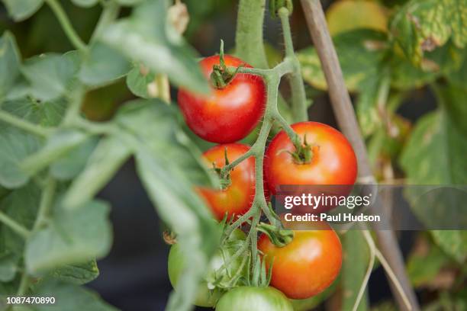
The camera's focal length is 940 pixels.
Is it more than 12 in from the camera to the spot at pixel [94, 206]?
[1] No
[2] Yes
2
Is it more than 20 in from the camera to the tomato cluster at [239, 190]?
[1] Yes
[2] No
1
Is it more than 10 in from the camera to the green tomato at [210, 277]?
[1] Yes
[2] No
1
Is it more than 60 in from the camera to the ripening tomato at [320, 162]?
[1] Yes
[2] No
2
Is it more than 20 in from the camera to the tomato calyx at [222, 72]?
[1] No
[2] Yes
2
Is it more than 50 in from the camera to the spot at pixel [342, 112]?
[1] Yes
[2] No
2
